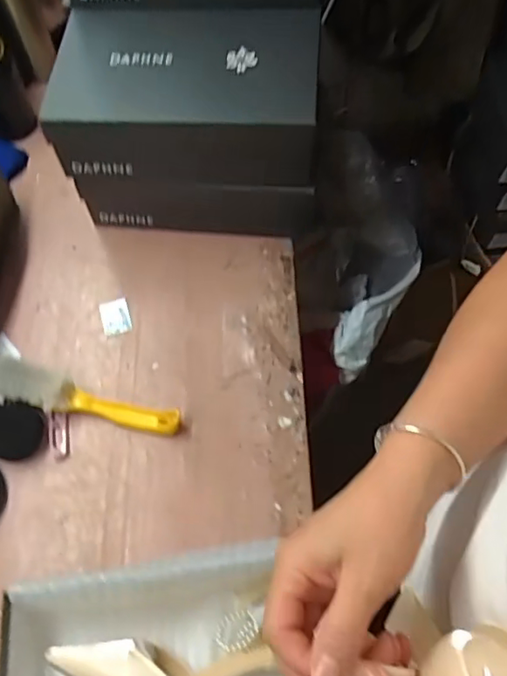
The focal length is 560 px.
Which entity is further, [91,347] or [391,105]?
[391,105]

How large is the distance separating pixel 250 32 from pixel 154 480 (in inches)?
20.06

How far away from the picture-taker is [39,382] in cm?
61.5

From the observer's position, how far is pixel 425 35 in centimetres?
92.2

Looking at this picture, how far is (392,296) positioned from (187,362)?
31.7 centimetres

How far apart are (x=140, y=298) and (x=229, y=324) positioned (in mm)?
119

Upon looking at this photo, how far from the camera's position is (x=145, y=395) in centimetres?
65.2

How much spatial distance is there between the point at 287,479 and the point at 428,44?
2.455ft

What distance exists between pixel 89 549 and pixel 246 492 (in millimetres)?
178

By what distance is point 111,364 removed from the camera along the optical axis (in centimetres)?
67.2

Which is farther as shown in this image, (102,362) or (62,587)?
(102,362)

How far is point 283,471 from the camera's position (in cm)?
61.5

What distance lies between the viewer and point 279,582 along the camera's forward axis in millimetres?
308

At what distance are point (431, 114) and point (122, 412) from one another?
32.75 inches

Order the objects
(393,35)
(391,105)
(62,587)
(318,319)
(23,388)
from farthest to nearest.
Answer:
(391,105) > (393,35) > (318,319) > (23,388) > (62,587)

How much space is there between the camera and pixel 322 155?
1.07 metres

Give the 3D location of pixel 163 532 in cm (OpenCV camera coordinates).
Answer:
(-9.6, 20.6, 58.3)

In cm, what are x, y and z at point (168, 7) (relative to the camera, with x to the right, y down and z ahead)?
(-10.2, -38.8, 67.0)

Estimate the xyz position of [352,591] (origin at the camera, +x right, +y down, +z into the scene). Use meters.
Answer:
(0.051, 0.132, 0.293)

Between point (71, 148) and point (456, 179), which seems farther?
point (456, 179)

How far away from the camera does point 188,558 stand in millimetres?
490

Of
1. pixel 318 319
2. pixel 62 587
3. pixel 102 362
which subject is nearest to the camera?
pixel 62 587

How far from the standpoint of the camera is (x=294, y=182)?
25.72 inches
